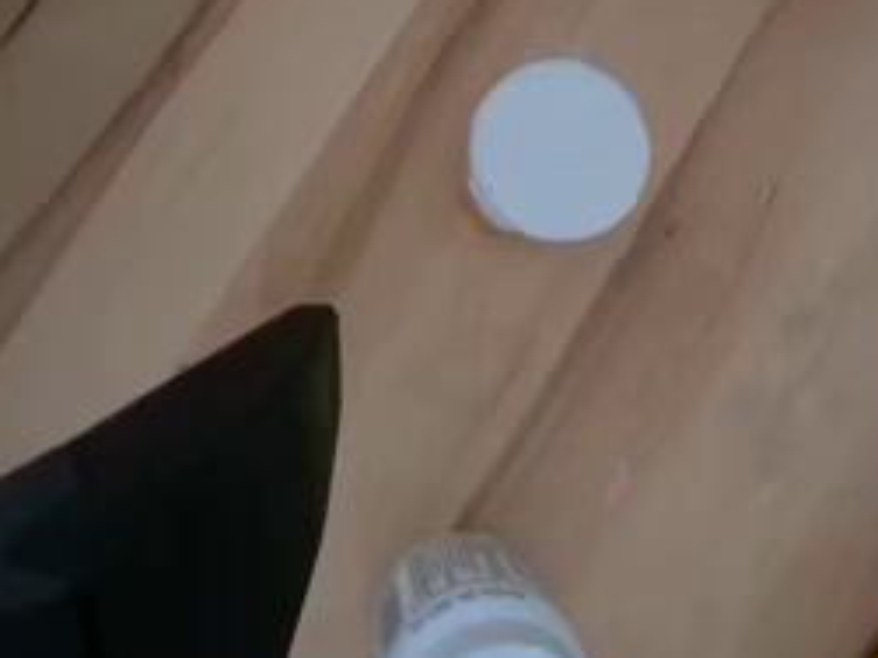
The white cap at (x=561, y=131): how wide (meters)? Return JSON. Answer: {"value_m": 0.044}
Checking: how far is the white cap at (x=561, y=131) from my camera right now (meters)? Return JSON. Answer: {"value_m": 0.279}
